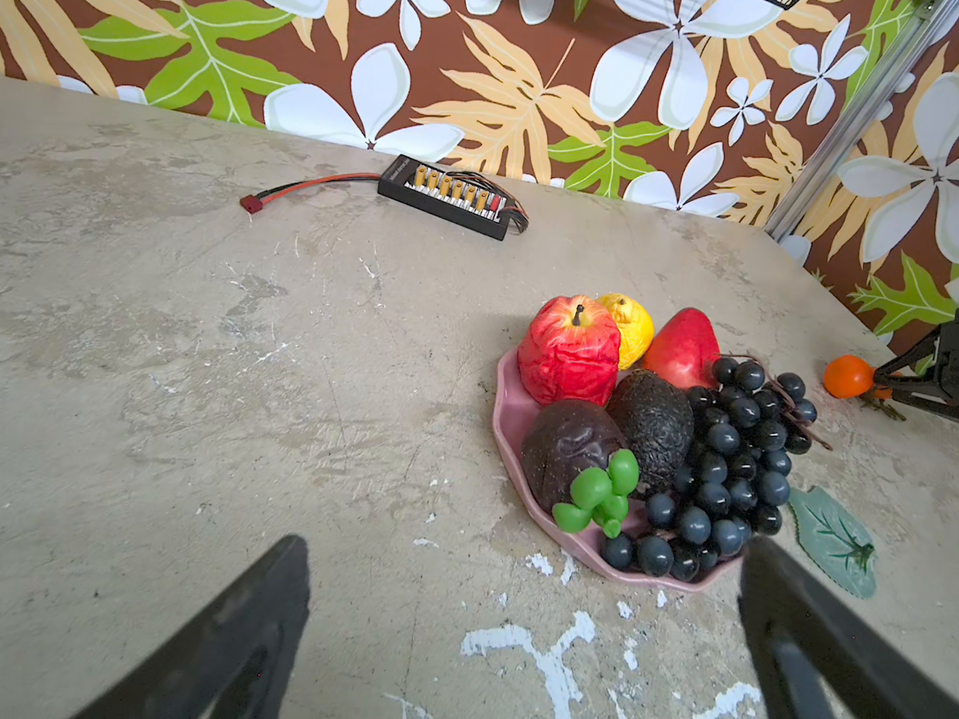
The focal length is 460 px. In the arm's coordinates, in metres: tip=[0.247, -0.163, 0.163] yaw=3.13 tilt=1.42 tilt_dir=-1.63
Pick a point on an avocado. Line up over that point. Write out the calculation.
Avocado: at (648, 406)
Going straight down, the gripper lands: below the picture
Offset right in the picture ≈ 0.112 m
Offset up in the picture ≈ 0.148 m
Picture right, in the arm's axes = (cos(yaw), sin(yaw)) = (cos(3.13), sin(3.13)) = (-1.000, 0.012)
Picture up, in the arm's axes = (-sin(yaw), cos(yaw)) = (-0.012, -1.000)
Move = offset right × picture right + offset up × picture up = 0.112 × (-1.000, 0.012) + 0.148 × (-0.012, -1.000) = (-0.114, -0.147) m
Goal = tip + move = (0.247, -0.163) + (-0.114, -0.147) = (0.133, -0.310) m
Distance to move = √((-0.114)² + (-0.147)²) = 0.186 m
Already lined up (within 0.02 m)? 0.186 ≥ 0.02, so no
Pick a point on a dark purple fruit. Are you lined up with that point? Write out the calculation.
Dark purple fruit: at (749, 375)
Going straight down, the gripper lands: below the picture
Offset right in the picture ≈ 0.178 m
Offset up in the picture ≈ 0.173 m
Picture right, in the arm's axes = (cos(yaw), sin(yaw)) = (cos(3.13), sin(3.13)) = (-1.000, 0.012)
Picture up, in the arm's axes = (-sin(yaw), cos(yaw)) = (-0.012, -1.000)
Move = offset right × picture right + offset up × picture up = 0.178 × (-1.000, 0.012) + 0.173 × (-0.012, -1.000) = (-0.180, -0.171) m
Goal = tip + move = (0.247, -0.163) + (-0.180, -0.171) = (0.067, -0.334) m
Distance to move = √((-0.180)² + (-0.171)²) = 0.248 m
Lined up (within 0.02 m)? 0.248 ≥ 0.02, so no
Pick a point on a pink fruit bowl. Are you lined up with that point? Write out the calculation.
Pink fruit bowl: at (516, 406)
Going straight down, the gripper lands: below the picture
Offset right in the picture ≈ 0.043 m
Offset up in the picture ≈ 0.170 m
Picture right, in the arm's axes = (cos(yaw), sin(yaw)) = (cos(3.13), sin(3.13)) = (-1.000, 0.012)
Picture up, in the arm's axes = (-sin(yaw), cos(yaw)) = (-0.012, -1.000)
Move = offset right × picture right + offset up × picture up = 0.043 × (-1.000, 0.012) + 0.170 × (-0.012, -1.000) = (-0.045, -0.169) m
Goal = tip + move = (0.247, -0.163) + (-0.045, -0.169) = (0.202, -0.332) m
Distance to move = √((-0.045)² + (-0.169)²) = 0.175 m
Lined up (within 0.02 m)? 0.175 ≥ 0.02, so no
